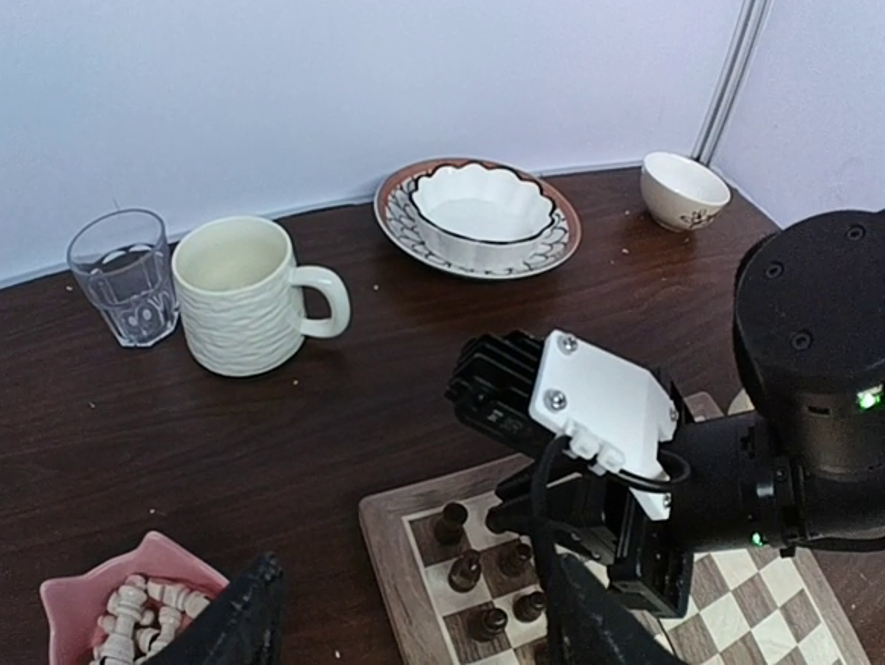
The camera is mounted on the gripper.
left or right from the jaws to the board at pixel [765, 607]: right
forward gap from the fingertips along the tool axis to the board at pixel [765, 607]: 8.0 cm
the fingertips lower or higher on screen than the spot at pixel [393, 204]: lower
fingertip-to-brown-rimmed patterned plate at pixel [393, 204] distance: 43.9 cm
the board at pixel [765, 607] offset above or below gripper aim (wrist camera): 18.6 cm down
